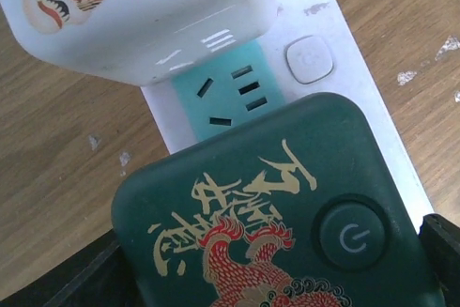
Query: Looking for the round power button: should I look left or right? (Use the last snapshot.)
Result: right
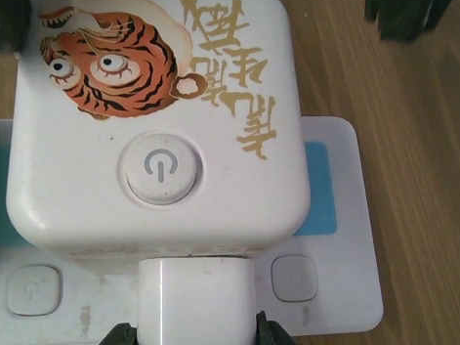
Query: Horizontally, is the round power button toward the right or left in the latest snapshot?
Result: left
